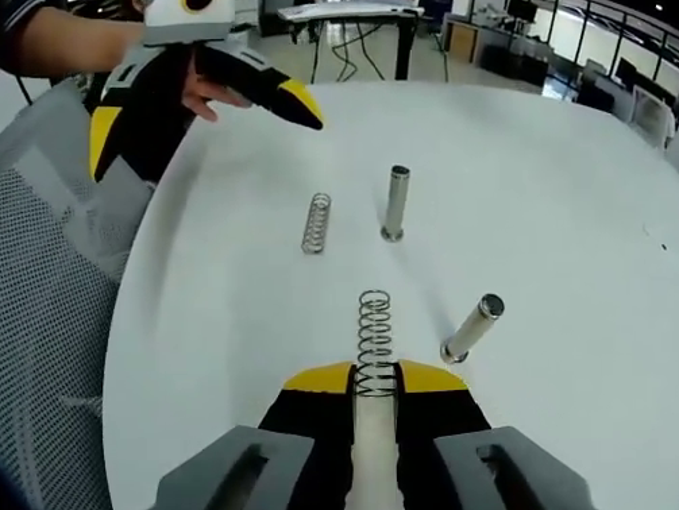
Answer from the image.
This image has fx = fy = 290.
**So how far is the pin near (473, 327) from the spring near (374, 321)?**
approximately 0.064 m

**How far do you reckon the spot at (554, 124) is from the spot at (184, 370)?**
approximately 0.641 m

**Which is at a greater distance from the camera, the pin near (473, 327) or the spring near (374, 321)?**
the spring

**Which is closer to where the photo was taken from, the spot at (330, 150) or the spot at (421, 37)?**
the spot at (330, 150)

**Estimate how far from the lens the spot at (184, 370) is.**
approximately 0.146 m

